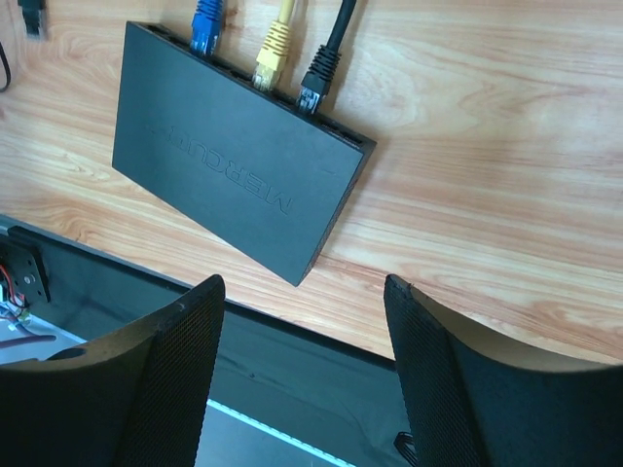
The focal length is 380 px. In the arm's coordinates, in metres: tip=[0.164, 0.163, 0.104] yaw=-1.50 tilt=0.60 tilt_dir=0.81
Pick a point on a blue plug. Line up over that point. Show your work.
Blue plug: pixel (206, 19)
Where the gripper would land: (369, 206)
Gap right in the picture ≈ -0.092 m
Gap up in the picture ≈ 0.100 m
Picture right, in the arm's axes = (cos(yaw), sin(yaw)) = (cos(-1.50), sin(-1.50)) = (0.071, -0.997)
Picture up, in the arm's axes = (-sin(yaw), cos(yaw)) = (0.997, 0.071)
Move = gap right × picture right + gap up × picture up = -0.092 × (0.071, -0.997) + 0.100 × (0.997, 0.071) = (0.093, 0.099) m
New position = tip + move = (0.164, 0.163) + (0.093, 0.099) = (0.257, 0.262) m
Length of the move = √(0.093² + 0.099²) = 0.136 m
Lined up before the move (within 0.02 m)? 0.136 ≥ 0.02, so no
